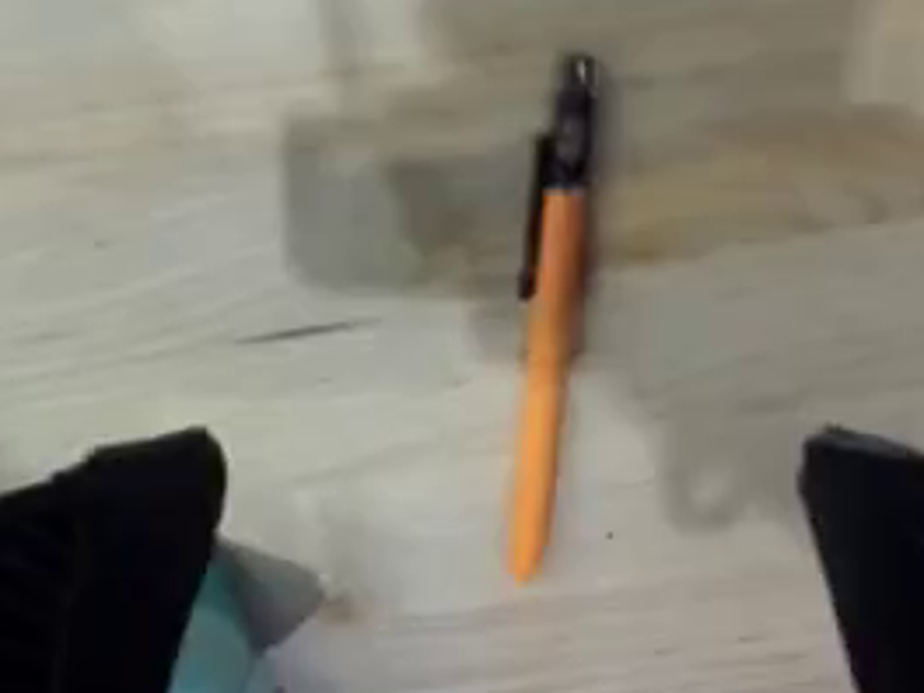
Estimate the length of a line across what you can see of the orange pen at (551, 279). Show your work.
True size ≈ 14.3 cm
Edge pixels: (527, 580), (570, 56)
Size in the image = √((570 − 527)² + (580 − 56)²) = 526 px
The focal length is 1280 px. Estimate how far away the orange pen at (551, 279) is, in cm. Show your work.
Distance = focal length × true size / size in the image = 1280 × 14.3 / 526 = 34.8 cm
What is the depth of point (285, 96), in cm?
32.8
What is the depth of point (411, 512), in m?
0.362
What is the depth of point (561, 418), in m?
0.346
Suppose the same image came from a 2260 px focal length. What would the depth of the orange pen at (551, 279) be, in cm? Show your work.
Distance = focal length × true size / size in the image = 2260 × 14.3 / 526 = 61.4 cm
